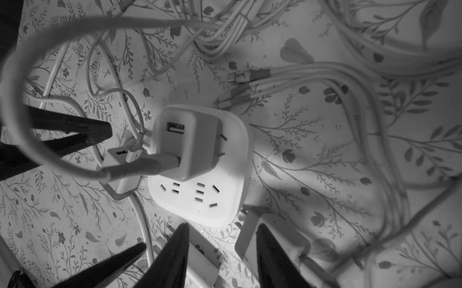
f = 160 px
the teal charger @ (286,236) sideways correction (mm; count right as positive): 47
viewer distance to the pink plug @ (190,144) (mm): 92
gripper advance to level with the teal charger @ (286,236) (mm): 13
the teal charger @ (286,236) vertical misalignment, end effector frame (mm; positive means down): 23
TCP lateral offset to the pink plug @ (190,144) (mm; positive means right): -17
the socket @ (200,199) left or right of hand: left
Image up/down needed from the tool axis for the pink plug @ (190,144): up
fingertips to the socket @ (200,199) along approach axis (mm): 45
